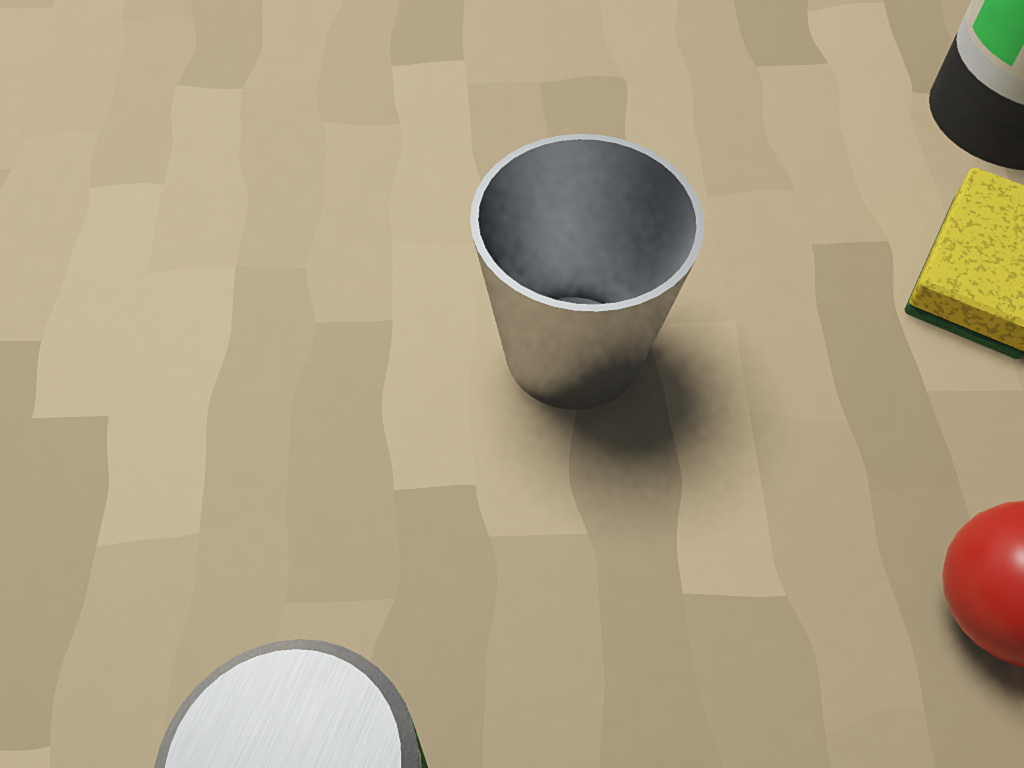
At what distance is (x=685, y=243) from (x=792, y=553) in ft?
0.439

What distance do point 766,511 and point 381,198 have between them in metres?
0.246

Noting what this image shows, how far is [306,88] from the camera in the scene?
21.60 inches

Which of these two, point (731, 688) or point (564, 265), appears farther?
point (564, 265)

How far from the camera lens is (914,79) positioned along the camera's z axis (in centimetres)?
55.5

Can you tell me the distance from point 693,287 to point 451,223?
125 millimetres

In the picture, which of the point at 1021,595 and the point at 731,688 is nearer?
the point at 1021,595

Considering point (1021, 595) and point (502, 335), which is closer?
point (1021, 595)

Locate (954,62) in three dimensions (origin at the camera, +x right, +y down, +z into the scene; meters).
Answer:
(0.230, -0.167, 0.513)

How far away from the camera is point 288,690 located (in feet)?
0.827

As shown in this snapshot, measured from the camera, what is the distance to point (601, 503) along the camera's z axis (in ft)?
1.360

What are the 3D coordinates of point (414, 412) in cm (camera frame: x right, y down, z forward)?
(-4.3, 1.3, 43.8)

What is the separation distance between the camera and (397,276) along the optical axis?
1.569ft

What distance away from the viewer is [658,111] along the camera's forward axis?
54.0 centimetres

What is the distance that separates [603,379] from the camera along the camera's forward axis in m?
0.412

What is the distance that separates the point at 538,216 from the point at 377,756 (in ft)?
0.814

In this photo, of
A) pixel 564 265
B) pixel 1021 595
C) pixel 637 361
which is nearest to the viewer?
pixel 1021 595

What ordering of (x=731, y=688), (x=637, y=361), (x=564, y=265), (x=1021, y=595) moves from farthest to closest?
(x=564, y=265) > (x=637, y=361) > (x=731, y=688) > (x=1021, y=595)

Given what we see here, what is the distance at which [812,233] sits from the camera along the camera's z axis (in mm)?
494

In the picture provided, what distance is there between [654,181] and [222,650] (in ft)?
0.826

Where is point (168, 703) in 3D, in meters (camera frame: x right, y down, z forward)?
(-0.129, 0.120, 0.370)

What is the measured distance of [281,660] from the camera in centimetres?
25.6

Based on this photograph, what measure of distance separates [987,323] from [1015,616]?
154 millimetres
